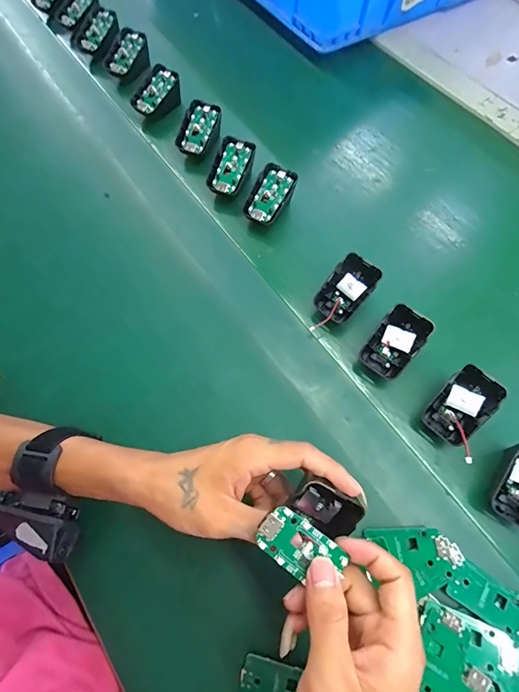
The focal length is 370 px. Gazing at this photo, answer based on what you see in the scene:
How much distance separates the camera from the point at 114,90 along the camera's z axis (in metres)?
0.57

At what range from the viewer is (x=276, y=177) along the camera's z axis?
431 millimetres

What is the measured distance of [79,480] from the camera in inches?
10.71

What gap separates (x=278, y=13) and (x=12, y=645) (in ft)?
2.84

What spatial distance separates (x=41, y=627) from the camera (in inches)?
13.60

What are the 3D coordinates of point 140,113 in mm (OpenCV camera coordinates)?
(-167, -325, 518)

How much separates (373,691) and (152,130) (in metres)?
0.62

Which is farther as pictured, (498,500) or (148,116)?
(148,116)

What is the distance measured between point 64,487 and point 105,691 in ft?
0.67

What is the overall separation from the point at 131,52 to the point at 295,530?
0.66m

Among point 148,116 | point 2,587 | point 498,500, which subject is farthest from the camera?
point 148,116

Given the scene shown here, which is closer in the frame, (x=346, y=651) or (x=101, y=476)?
(x=346, y=651)

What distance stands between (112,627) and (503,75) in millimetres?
863

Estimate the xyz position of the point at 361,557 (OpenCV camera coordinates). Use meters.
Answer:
(0.065, 0.135, 0.235)

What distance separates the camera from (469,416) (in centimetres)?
33.8

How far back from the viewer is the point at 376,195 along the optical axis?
46.9 centimetres

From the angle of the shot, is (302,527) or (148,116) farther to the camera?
(148,116)

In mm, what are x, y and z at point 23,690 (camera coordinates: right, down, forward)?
(-195, 284, 305)

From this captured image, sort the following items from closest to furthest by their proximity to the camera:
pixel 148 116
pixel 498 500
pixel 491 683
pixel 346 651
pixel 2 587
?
1. pixel 346 651
2. pixel 491 683
3. pixel 498 500
4. pixel 2 587
5. pixel 148 116

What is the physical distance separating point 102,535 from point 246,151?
43.7 centimetres

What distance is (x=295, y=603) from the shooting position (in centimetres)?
23.3

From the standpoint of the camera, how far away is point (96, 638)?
1.127 ft

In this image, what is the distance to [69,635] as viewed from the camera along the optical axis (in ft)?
1.11
